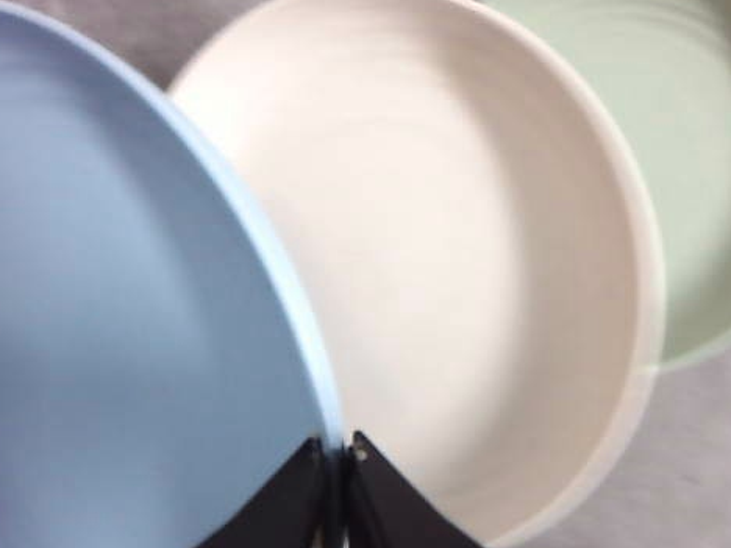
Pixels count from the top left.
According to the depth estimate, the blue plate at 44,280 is 17.0 cm from the camera.
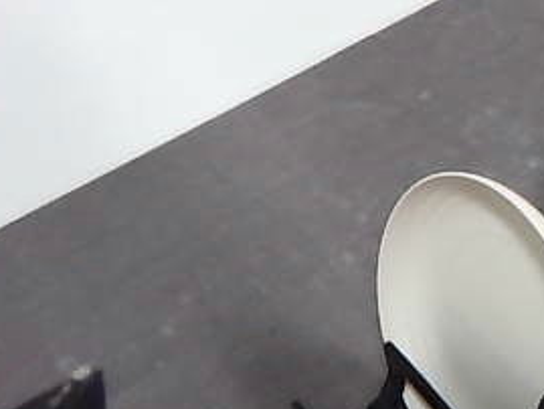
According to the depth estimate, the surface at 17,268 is 85.7 cm from the camera.
